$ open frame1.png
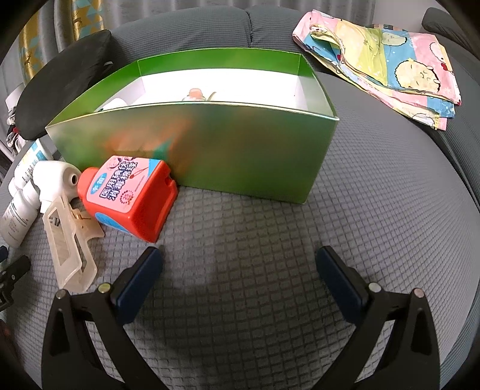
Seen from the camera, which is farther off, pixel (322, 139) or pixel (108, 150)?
Of pixel (322, 139) and pixel (108, 150), the one farther from the camera is pixel (108, 150).
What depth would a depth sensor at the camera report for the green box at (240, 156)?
In this image, the depth of the green box at (240, 156) is roughly 10.2 cm.
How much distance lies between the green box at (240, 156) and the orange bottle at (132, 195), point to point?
The estimated distance from the orange bottle at (132, 195) to the green box at (240, 156) is 6.6 cm.
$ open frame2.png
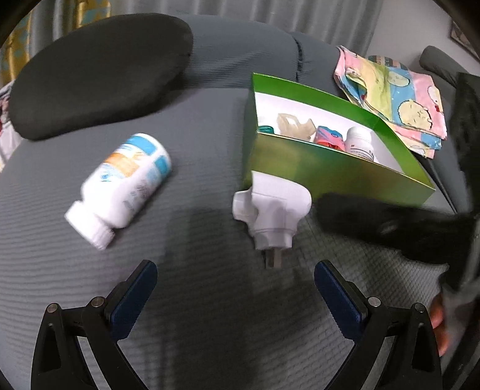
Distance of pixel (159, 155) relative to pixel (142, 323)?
Pixel (142, 323) and pixel (159, 155) sit about 13.1 cm from each other.
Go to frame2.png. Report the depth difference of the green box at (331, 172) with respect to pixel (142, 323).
Measured from the camera, the green box at (331, 172) sits behind pixel (142, 323) by 6.3 cm.
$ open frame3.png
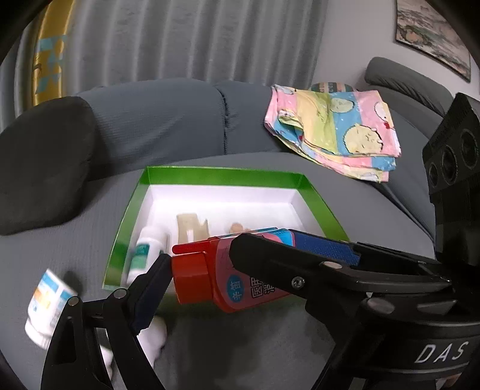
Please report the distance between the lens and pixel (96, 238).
The distance from the camera to pixel (96, 238) is 22.2 cm.
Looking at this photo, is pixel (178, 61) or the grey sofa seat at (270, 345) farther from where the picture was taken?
Of pixel (178, 61) and the grey sofa seat at (270, 345), the more distant from the viewpoint is pixel (178, 61).
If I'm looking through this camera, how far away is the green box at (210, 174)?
The estimated depth of the green box at (210, 174) from the camera is 28.9 cm.
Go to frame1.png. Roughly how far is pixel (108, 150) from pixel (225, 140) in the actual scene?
The estimated distance from pixel (225, 140) to pixel (108, 150) is 10.1 cm.
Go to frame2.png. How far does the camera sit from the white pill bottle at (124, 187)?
The camera is separated from the white pill bottle at (124, 187) by 12.0 cm.
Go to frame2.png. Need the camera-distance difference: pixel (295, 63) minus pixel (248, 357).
The range offset of pixel (295, 63) beyond pixel (248, 357) is 36.2 cm.
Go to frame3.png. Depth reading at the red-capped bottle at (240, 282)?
Along the camera's viewing axis, the red-capped bottle at (240, 282) is 10.4 cm out.
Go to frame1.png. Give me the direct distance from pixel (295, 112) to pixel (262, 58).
Taking depth into account, pixel (295, 112) and pixel (262, 58) are 19.9 cm apart.
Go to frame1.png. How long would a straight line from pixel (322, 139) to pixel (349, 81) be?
Between pixel (322, 139) and pixel (349, 81), the distance is 49.7 cm.
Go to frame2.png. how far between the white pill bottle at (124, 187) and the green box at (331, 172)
In the real scene, the white pill bottle at (124, 187) and the green box at (331, 172) are separated by 17.1 cm, point to point.
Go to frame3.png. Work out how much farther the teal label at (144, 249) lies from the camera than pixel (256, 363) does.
From the viewpoint, the teal label at (144, 249) is farther than pixel (256, 363) by approximately 5.0 cm.
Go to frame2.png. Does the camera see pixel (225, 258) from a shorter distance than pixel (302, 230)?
Yes.
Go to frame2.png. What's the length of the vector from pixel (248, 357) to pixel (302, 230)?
Measured in 3D, the distance from pixel (248, 357) to pixel (302, 230) is 12.1 cm.
